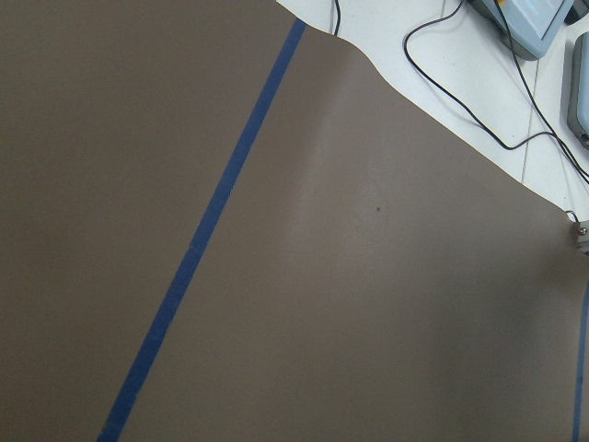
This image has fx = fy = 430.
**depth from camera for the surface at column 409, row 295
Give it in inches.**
13.6 in, roughly.

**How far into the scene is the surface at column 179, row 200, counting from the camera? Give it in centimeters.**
27.4 cm, roughly.

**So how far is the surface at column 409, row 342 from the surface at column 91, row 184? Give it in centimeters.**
approx 25.3 cm

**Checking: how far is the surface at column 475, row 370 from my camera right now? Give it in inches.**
I'd estimate 14.2 in.

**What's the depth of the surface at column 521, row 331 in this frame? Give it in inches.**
The surface at column 521, row 331 sits about 15.6 in away.

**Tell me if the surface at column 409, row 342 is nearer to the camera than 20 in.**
yes

